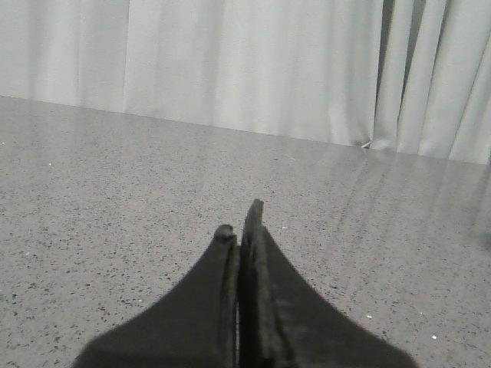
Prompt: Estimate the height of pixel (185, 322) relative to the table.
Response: 12.2 centimeters.

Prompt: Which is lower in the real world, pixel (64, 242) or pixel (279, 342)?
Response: Pixel (64, 242).

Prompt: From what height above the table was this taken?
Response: 16.8 centimeters.

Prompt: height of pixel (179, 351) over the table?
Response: 12.5 centimeters.

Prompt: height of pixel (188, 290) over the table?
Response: 11.8 centimeters.

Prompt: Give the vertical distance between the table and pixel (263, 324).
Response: 11.9 centimeters.

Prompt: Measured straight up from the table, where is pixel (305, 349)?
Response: 12.5 centimeters.

